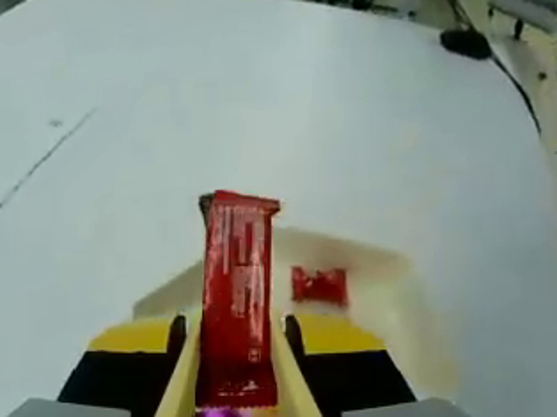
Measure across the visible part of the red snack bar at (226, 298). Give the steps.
Real span ≈ 2.4 cm
Edges: (204, 298), (268, 300)
Span in pixels = √((268 - 204)² + (300 - 298)²) = 64 px
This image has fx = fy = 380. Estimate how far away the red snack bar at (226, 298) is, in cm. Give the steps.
Depth = focal length × real span / span in pixels = 380 × 2.4 / 64 = 14.2 cm
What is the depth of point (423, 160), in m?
0.36
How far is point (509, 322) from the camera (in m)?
0.22
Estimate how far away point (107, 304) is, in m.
0.27
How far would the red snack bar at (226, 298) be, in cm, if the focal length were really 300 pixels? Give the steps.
Depth = focal length × real span / span in pixels = 300 × 2.4 / 64 = 11.2 cm
